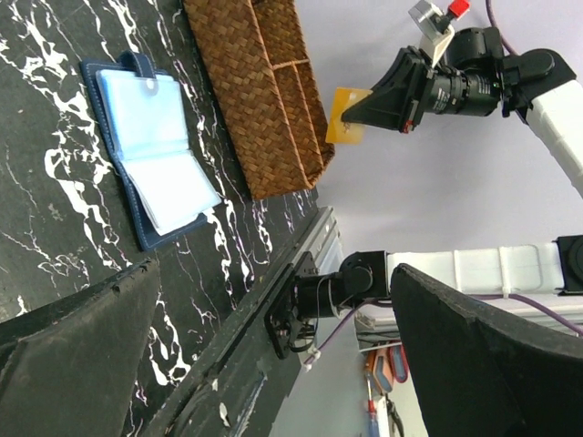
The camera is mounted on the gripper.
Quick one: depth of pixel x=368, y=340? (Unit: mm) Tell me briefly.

874 mm.

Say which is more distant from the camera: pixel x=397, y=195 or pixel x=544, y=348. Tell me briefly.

pixel x=397, y=195

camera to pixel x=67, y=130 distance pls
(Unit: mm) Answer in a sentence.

It's 275 mm away.

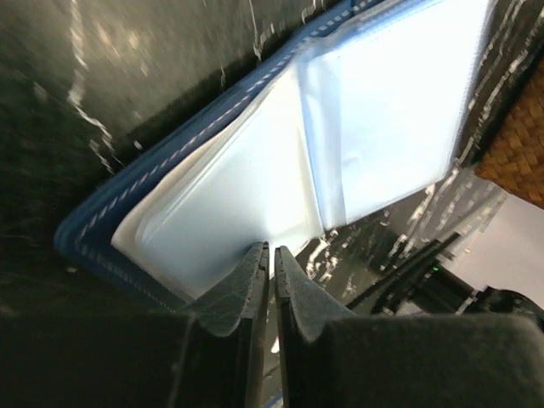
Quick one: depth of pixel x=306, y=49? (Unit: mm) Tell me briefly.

103 mm.

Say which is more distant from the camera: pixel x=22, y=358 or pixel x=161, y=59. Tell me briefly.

pixel x=161, y=59

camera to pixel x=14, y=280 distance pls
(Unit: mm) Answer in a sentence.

It's 87 mm away.

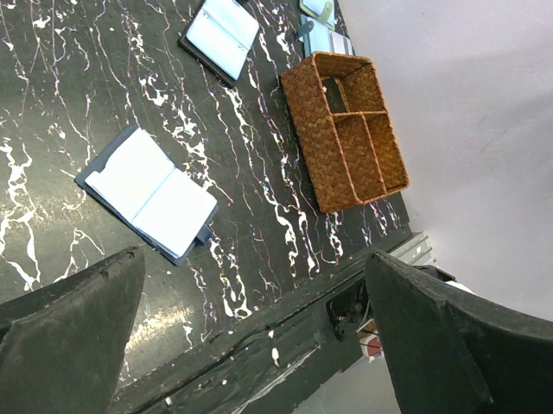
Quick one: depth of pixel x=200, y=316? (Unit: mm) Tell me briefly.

464 mm.

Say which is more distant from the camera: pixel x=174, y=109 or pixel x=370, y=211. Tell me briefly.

pixel x=370, y=211

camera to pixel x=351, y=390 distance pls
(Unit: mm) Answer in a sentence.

It's 620 mm away.

